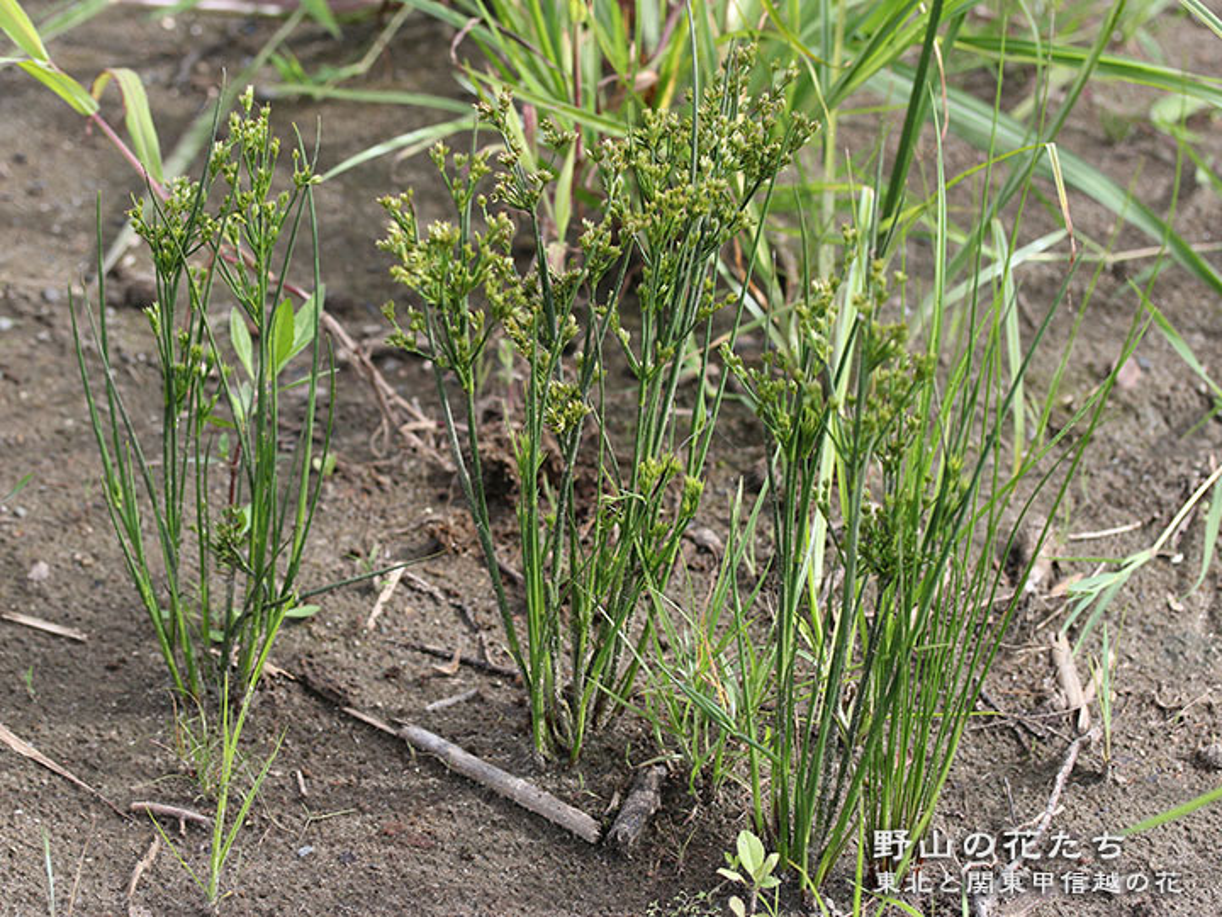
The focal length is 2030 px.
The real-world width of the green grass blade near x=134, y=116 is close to 11 mm.
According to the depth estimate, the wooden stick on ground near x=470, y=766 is 801 mm from the camera.
